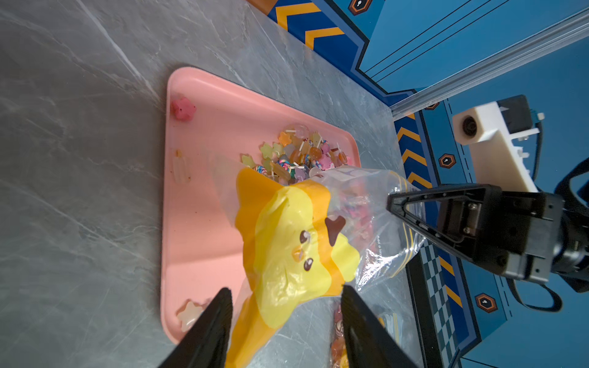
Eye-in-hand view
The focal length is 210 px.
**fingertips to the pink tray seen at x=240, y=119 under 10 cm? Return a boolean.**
false

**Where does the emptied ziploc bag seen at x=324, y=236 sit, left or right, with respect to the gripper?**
right

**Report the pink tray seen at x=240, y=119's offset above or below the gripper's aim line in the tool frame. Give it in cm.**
3.2 cm up

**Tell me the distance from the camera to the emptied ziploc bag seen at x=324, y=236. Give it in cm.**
13.2 cm

